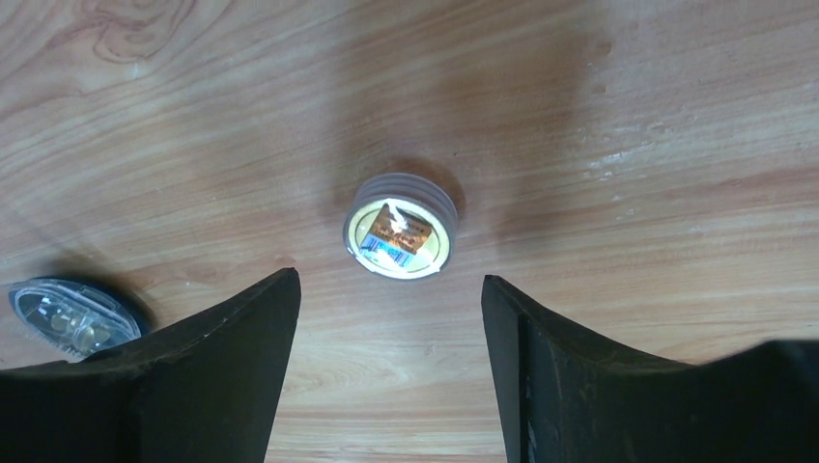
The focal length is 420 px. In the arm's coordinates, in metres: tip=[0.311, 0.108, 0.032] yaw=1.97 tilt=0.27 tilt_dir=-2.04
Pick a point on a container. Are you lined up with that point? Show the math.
Container: pixel (402, 219)
Spot straight below the gripper: (391, 271)
Error right in the picture ≈ 0.005 m
Error up in the picture ≈ 0.024 m
Picture right, in the arm's axes = (cos(yaw), sin(yaw)) = (cos(1.97), sin(1.97)) = (-0.389, 0.921)
Picture up, in the arm's axes = (-sin(yaw), cos(yaw)) = (-0.921, -0.389)
Move = error right × picture right + error up × picture up = 0.005 × (-0.389, 0.921) + 0.024 × (-0.921, -0.389) = (-0.024, -0.005) m
New position = tip + move = (0.311, 0.108) + (-0.024, -0.005) = (0.287, 0.103) m
Length of the move = √((-0.024)² + (-0.005)²) = 0.025 m
Lined up (within 0.02 m)? 0.025 ≥ 0.02, so no
